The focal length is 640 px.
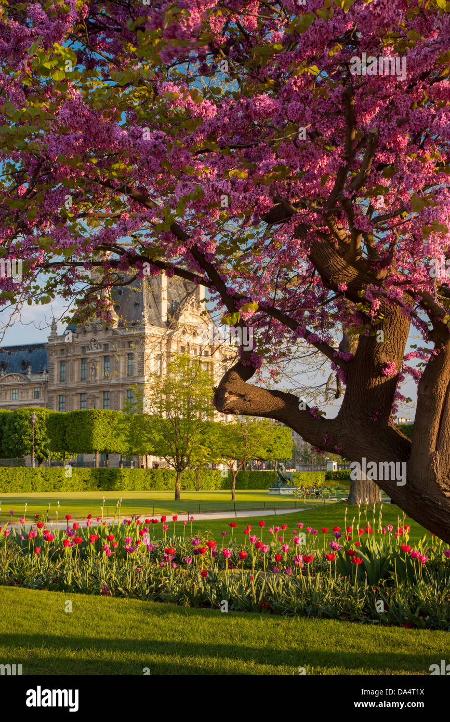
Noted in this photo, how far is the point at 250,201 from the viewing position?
215 inches

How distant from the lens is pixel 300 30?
4160 millimetres

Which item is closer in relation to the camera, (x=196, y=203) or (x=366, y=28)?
(x=366, y=28)

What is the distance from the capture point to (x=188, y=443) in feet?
131

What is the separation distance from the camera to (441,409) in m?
5.90

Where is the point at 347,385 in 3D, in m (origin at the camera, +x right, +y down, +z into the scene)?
(1.22, 0.24, 6.32)

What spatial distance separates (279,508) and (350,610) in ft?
65.8

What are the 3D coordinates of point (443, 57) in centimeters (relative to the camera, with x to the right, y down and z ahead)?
(147, -204, 427)

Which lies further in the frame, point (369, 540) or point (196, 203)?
point (369, 540)

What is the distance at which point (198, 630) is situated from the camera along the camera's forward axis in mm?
7145

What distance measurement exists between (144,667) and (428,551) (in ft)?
17.5

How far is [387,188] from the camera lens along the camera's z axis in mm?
5695

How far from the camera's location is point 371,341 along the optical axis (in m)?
6.24

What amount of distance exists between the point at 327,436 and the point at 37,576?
229 inches

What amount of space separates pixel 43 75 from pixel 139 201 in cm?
155

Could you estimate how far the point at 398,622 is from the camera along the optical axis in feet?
24.8

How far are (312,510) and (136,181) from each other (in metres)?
17.8

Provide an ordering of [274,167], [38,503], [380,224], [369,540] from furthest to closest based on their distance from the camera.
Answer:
[38,503], [369,540], [380,224], [274,167]

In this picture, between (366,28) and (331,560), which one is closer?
(366,28)

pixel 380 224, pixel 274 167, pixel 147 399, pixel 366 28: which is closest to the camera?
pixel 366 28

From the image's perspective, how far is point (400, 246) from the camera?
6555mm

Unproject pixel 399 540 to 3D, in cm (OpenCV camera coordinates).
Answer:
(286, 294, 1039)

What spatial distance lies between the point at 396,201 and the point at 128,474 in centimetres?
4666
